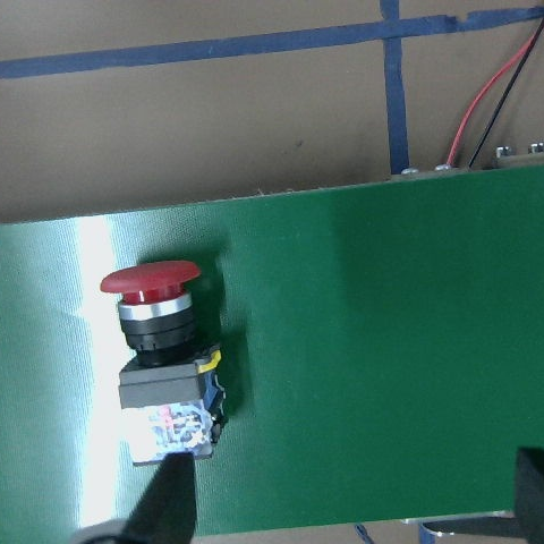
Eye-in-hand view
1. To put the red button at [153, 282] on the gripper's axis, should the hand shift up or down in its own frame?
Up.
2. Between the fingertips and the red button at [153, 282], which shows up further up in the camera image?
The red button at [153, 282].
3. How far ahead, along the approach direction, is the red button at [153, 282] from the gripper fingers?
About 5.7 centimetres.
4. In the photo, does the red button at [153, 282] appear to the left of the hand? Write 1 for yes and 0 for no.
1
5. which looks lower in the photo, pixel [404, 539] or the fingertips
Pixel [404, 539].
